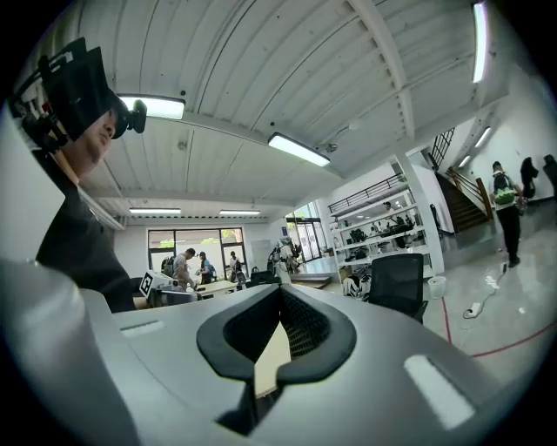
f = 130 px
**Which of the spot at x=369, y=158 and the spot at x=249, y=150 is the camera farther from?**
The spot at x=369, y=158

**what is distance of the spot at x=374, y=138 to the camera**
About 2.00 m

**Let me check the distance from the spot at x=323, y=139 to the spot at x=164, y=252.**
About 5.49 m

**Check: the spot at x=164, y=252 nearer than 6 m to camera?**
Yep

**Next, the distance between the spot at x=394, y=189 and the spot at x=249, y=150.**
About 2.86 m

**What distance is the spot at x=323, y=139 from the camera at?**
About 2.01 m

